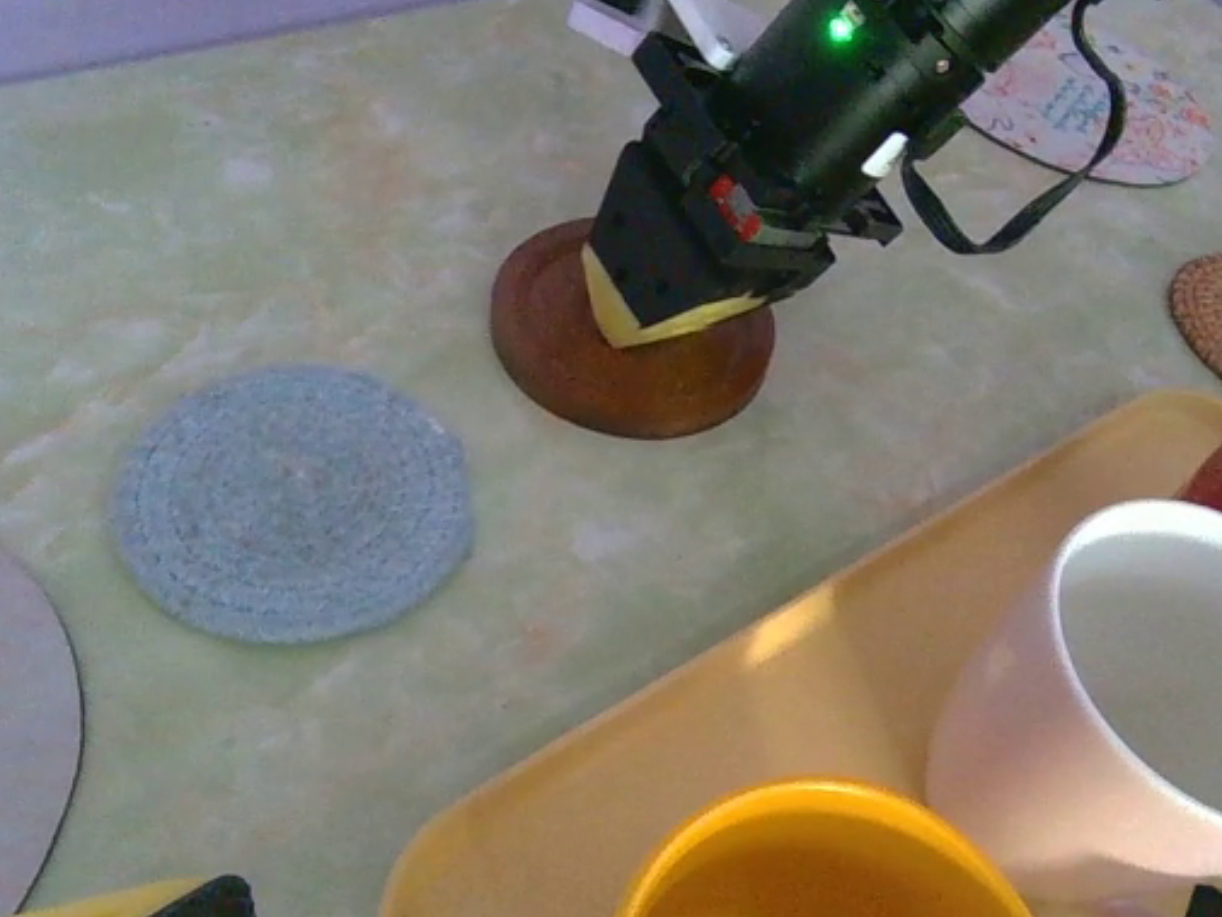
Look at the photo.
Which way, right or left, should the white cup be pushed, as seen from the camera, to bring it to the middle of the picture?
left
In an unaltered print of this photo, which half, left or right, should you tell a friend to check for the grey coaster at (291, 497)?
left
